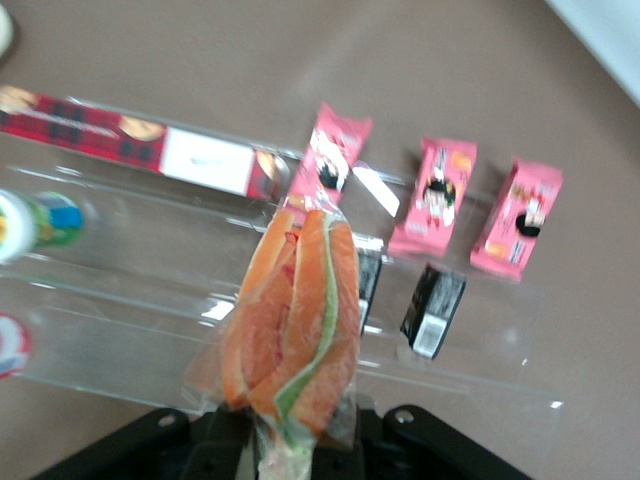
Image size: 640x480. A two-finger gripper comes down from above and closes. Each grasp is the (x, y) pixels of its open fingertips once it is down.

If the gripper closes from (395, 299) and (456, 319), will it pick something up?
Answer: Yes

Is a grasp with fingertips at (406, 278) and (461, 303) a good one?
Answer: Yes

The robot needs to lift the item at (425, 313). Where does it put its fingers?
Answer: [[390, 301], [462, 312]]

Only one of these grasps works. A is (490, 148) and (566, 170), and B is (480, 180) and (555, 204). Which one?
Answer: B

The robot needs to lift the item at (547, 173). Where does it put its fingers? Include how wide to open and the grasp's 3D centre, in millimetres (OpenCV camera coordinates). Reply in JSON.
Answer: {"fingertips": [[471, 204], [539, 240]], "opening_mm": 87, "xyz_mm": [197, -19, 417]}

